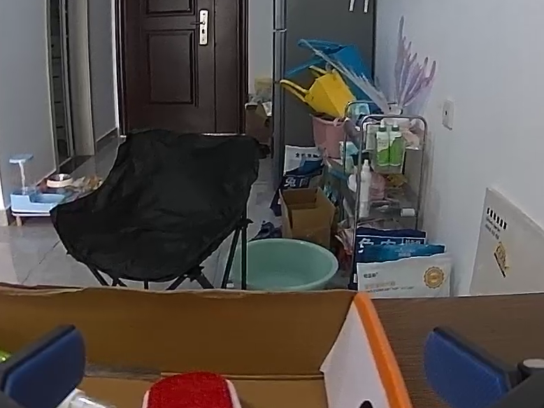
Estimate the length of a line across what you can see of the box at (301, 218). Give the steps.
Real size ≈ 21.1 cm
Edges: (283, 218), (333, 218)
Size in pixels = 333 − 283 = 50 px
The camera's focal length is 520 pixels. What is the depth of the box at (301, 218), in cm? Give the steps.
Depth = focal length × real size / size in pixels = 520 × 21.1 / 50 = 219.4 cm
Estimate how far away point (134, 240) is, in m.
1.501
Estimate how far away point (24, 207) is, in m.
2.561
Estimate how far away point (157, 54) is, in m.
4.443
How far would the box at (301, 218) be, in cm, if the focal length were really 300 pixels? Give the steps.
Depth = focal length × real size / size in pixels = 300 × 21.1 / 50 = 126.6 cm
